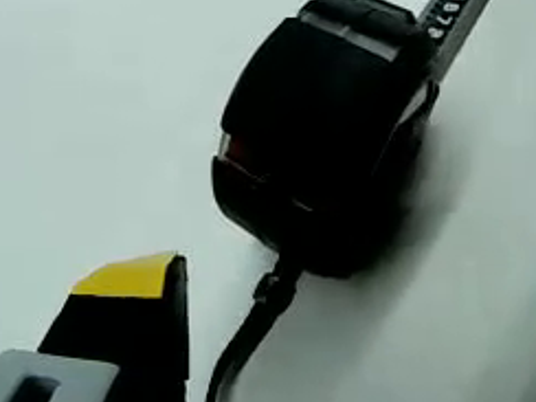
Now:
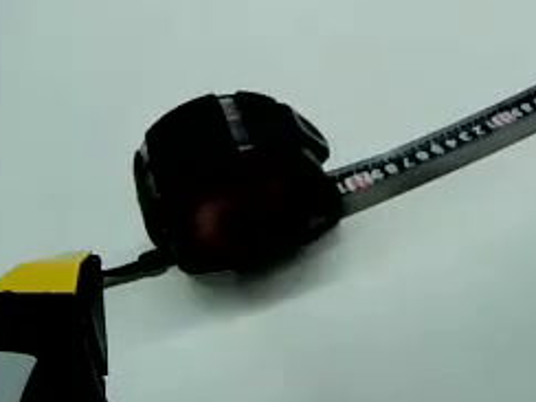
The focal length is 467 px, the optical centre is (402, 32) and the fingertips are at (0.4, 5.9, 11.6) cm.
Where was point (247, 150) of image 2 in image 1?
[395, 57]
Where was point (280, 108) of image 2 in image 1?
[362, 1]
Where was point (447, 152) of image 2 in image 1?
out of view
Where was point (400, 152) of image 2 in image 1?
[428, 13]
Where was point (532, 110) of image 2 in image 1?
out of view
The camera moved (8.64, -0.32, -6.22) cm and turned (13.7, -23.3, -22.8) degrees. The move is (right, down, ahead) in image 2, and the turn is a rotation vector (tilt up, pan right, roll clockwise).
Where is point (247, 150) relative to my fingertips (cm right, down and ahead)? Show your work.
In image 1: (395, 57)
Lens distortion: large, but it has little effect on this depth
Corrected for the turn = (395, 57) rotated by (-13.7, 23.3, 22.8) degrees = (559, 213)
Shift in x = 559 - 247 = 312 px
Pixels from centre = 559 - 402 = 157 px
Depth = (focal length × move right - pixels from centre × move ahead) / shift = (467 × 8.64 - 157 × (-6.22)) / 312 = (4034.88 - (-976.54)) / 312 = 5011.42 / 312 = 16.1 cm
Right of the camera ≈ -5.7 cm
Down from the camera ≈ 4.3 cm
Offset = (right, down, depth) - fingertips = (-5.7, 4.3, 16.1) - (0.4, 5.9, 11.6) = (-6.1, -1.6, 4.5) cm
Between the fingers? no
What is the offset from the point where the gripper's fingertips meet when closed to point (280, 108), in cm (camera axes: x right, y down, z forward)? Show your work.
In image 1: (362, 1)
Lens distortion: small
Corrected for the turn = (362, 1) rotated by (-13.7, 23.3, 22.8) degrees = (547, 139)
Shift in x = 547 - 280 = 267 px
Pixels from centre = 547 - 402 = 145 px
Depth = (focal length × move right - pixels from centre × move ahead) / shift = (467 × 8.64 - 145 × (-6.22)) / 267 = (4034.88 - (-901.9)) / 267 = 4936.78 / 267 = 18.5 cm
Right of the camera ≈ -5.0 cm
Down from the camera ≈ 3.1 cm
Offset = (right, down, depth) - fingertips = (-5.0, 3.1, 18.5) - (0.4, 5.9, 11.6) = (-5.4, -2.8, 6.9) cm
Between the fingers? no
